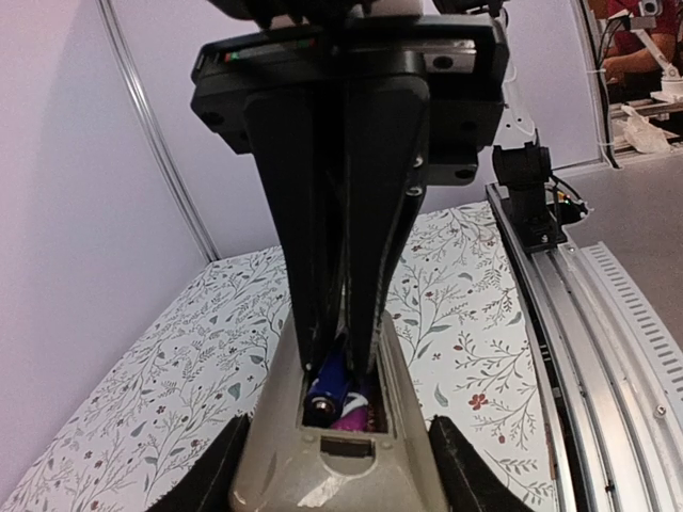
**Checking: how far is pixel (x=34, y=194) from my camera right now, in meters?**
Approximately 0.515 m

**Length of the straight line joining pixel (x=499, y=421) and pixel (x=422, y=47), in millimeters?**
Approximately 298 mm

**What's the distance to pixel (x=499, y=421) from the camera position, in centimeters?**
Approximately 27.2 cm

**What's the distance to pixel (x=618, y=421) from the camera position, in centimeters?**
Approximately 21.4 cm

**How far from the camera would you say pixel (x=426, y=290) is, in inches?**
Approximately 19.4 in

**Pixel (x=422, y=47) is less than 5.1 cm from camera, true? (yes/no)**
No

